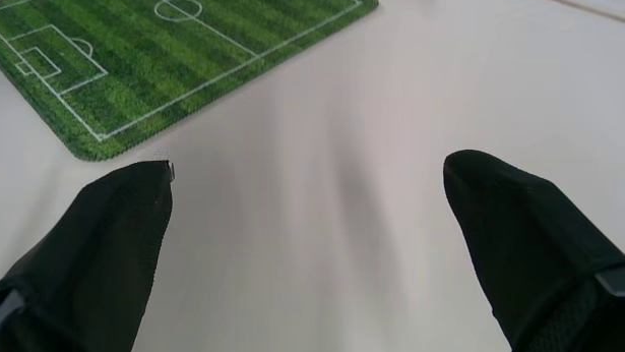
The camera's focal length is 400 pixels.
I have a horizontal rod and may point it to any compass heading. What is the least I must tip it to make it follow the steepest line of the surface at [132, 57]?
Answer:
1 degree
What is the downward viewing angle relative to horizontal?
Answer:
49 degrees
